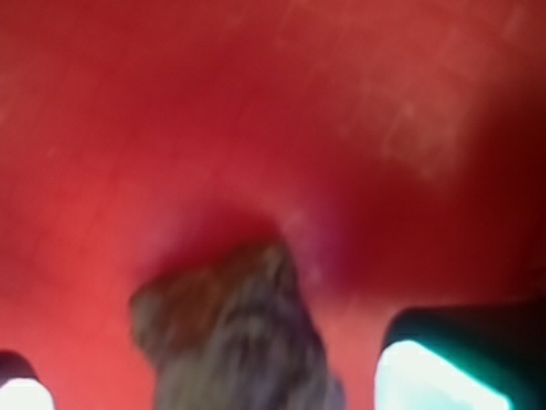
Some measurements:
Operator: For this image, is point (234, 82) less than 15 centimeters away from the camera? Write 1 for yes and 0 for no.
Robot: 1
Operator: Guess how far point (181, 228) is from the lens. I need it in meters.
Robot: I'd say 0.077 meters.
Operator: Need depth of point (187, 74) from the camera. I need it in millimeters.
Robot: 72 millimeters, roughly.
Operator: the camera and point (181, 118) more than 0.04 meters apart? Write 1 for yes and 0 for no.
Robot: 1
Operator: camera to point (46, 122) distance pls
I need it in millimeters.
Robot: Somewhere near 72 millimeters.
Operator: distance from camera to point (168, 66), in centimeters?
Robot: 7.1 centimeters or so.
